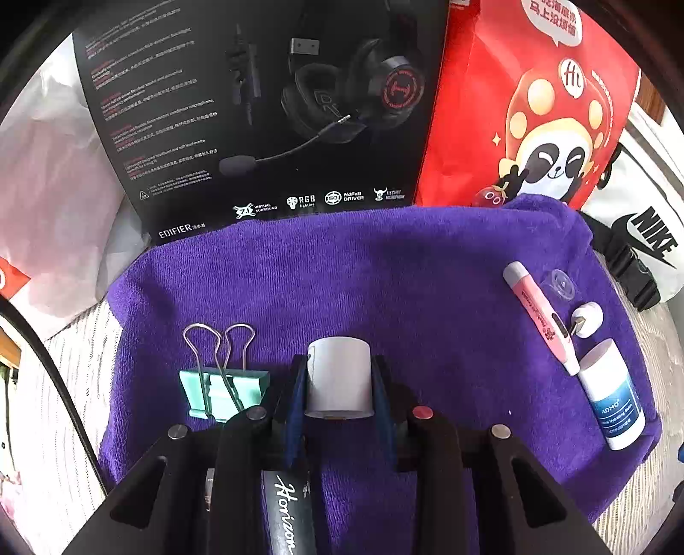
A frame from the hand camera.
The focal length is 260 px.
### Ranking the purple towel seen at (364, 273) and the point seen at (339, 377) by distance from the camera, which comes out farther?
the purple towel

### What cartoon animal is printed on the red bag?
A panda.

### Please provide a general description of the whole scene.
A purple towel is spread over a pale, textured surface, with a teal binder clip, a pink and white tube, a white bottle with a blue label and other small items resting on it. A black gripper reaches in from the bottom with a white cylindrical object between its jaws. Behind the towel stand a black headset box, a red bag with a cartoon panda, and white bags on either side.

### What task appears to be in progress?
The gripper appears to be grasping or moving a white cylindrical object over the towel.

